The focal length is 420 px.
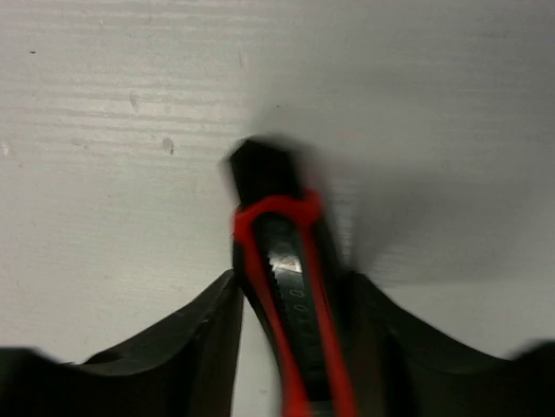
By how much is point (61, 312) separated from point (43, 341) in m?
0.027

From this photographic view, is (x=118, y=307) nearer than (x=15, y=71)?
No

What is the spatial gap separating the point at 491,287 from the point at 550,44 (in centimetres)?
7.8

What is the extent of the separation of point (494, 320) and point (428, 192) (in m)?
0.063

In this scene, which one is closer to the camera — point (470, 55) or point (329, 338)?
point (470, 55)

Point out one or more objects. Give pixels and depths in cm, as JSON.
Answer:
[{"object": "red-and-black plastic utility knife", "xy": [296, 341], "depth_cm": 12.6}]

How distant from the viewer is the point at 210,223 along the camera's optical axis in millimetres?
137

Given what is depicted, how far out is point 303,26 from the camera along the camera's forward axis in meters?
0.099

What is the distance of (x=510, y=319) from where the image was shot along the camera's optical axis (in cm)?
14.5

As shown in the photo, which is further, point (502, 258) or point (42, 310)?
point (42, 310)

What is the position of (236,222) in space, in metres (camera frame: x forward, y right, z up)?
(0.118, -0.011, -0.004)

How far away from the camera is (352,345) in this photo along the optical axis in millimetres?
135

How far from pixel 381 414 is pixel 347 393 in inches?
1.63

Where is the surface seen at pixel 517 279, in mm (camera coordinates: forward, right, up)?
(134, 80, -24)

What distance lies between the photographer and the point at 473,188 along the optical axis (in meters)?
0.117

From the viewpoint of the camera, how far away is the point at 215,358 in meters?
0.107

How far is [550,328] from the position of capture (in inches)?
5.70

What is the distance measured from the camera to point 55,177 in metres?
0.134
